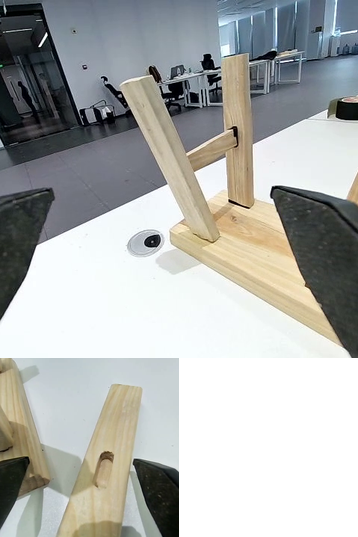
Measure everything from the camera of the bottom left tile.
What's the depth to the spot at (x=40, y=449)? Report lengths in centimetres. Around 11.6 cm.
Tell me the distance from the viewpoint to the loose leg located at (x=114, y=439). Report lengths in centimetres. Approximately 10.4 cm.
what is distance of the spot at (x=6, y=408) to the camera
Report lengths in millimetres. Roughly 132 mm.
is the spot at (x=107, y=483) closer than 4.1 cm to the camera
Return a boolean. False
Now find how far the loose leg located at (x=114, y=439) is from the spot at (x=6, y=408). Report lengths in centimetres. Estimated: 12.6 cm.
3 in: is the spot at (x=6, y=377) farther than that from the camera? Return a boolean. True
